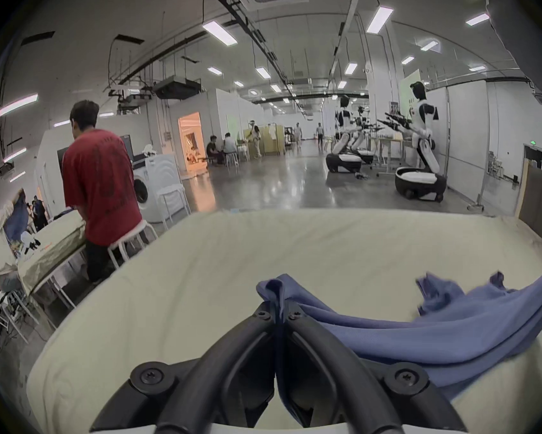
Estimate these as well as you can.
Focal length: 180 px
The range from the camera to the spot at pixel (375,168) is 3.705 m.
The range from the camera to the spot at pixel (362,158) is 4.158 m.
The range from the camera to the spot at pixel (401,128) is 1.727 m.
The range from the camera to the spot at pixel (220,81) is 6.088 m.
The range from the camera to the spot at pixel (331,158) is 3.402 m.
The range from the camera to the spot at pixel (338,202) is 2.101 m.
